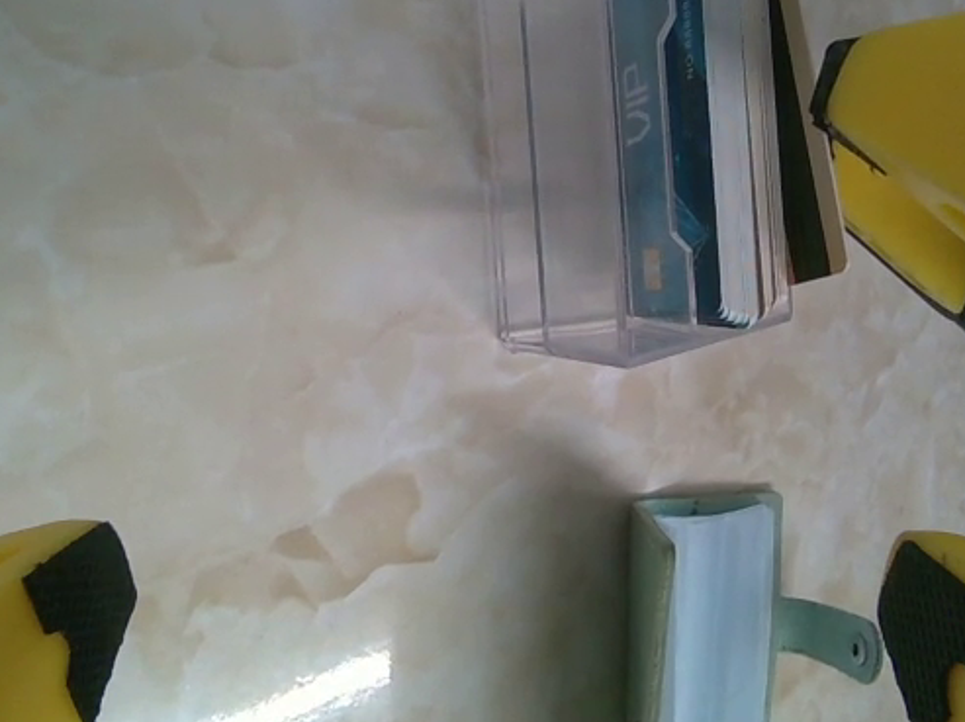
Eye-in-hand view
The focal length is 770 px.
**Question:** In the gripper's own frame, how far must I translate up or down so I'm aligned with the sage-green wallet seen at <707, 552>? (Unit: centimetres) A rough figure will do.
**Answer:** down by 12 centimetres

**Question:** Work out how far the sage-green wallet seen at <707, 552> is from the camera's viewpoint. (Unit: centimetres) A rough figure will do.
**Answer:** 26 centimetres

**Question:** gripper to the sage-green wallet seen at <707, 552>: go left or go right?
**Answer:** right

